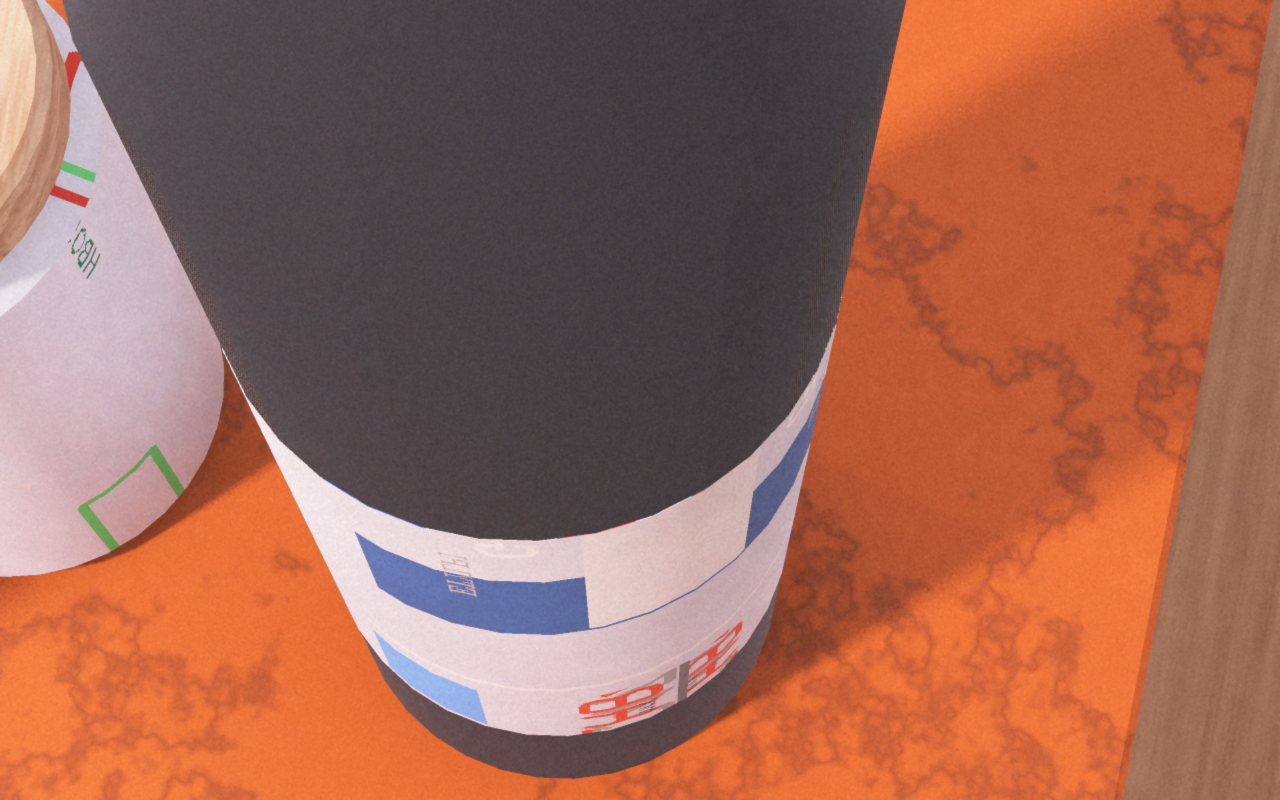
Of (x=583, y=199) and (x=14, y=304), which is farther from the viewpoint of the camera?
(x=14, y=304)

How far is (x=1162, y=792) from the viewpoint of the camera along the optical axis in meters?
1.060

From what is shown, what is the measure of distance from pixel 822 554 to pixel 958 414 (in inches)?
1.73

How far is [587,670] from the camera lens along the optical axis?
1.068 feet

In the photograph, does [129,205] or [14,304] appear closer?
[14,304]

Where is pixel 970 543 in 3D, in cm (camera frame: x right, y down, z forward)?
(7.0, 3.0, 42.3)

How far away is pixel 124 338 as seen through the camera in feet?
1.185

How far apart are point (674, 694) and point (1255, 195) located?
921 millimetres

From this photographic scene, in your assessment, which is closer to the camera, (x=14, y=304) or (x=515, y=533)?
(x=515, y=533)

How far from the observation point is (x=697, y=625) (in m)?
0.326

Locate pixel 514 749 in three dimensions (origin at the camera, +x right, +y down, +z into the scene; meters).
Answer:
(-0.024, 0.067, 0.383)

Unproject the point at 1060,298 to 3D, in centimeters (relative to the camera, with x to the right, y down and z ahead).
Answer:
(9.3, -2.2, 44.4)

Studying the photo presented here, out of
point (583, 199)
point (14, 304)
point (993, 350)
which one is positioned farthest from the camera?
point (993, 350)

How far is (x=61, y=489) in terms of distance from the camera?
1.248ft

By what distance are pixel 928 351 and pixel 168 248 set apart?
164 millimetres

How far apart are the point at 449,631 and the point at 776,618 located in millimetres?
122

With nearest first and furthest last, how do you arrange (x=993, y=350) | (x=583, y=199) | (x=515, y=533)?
(x=583, y=199) → (x=515, y=533) → (x=993, y=350)

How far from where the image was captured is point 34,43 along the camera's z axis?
0.316 meters

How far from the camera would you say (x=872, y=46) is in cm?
19.6

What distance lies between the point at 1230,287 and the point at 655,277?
40.75 inches

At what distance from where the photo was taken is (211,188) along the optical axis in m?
0.190

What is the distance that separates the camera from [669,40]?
0.581 ft

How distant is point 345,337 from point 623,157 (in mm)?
40
